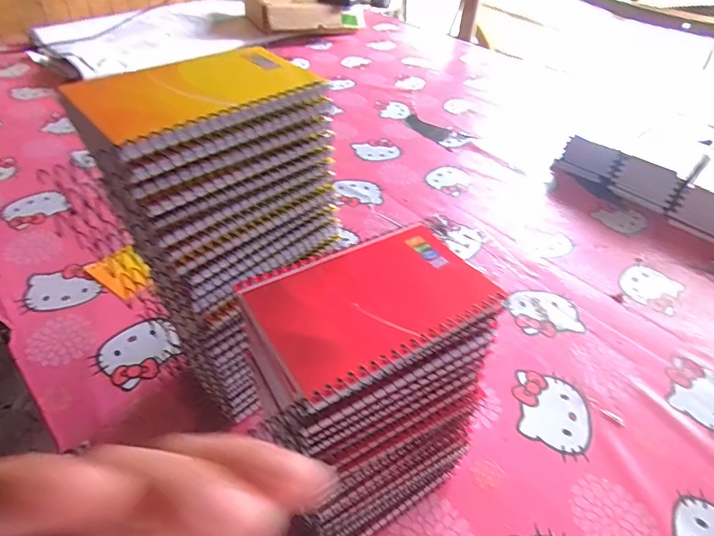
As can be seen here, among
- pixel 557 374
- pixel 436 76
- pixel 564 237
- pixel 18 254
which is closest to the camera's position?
pixel 557 374

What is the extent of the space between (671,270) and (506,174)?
278 millimetres

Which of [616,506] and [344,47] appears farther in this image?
[344,47]

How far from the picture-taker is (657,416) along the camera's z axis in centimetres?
44.1

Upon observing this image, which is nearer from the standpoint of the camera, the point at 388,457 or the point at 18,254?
the point at 388,457

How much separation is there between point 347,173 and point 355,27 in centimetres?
72.8

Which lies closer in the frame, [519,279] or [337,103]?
[519,279]

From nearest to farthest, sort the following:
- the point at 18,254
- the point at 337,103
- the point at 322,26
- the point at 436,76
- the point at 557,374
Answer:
the point at 557,374 < the point at 18,254 < the point at 337,103 < the point at 436,76 < the point at 322,26

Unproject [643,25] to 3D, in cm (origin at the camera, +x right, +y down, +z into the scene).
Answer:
(91.8, -77.6, 144.6)

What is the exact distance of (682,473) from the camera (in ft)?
1.315

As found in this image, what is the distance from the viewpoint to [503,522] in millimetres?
363

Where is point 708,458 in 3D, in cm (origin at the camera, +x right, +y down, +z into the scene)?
(32.1, 17.4, 41.2)

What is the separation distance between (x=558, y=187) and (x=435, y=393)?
0.567m

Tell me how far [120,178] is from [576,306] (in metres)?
0.504

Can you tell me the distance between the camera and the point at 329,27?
1.185 meters

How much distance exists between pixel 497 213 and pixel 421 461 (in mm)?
443

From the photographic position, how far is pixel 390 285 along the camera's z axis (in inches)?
10.39

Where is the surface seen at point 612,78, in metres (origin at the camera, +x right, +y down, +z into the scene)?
(0.897, -0.665, 1.588)

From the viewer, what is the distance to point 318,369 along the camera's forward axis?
21.7 centimetres

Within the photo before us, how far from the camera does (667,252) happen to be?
62.5cm

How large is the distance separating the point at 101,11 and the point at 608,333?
1306mm

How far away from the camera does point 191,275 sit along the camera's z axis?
278 mm

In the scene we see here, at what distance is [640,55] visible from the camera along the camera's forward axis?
1.500 meters
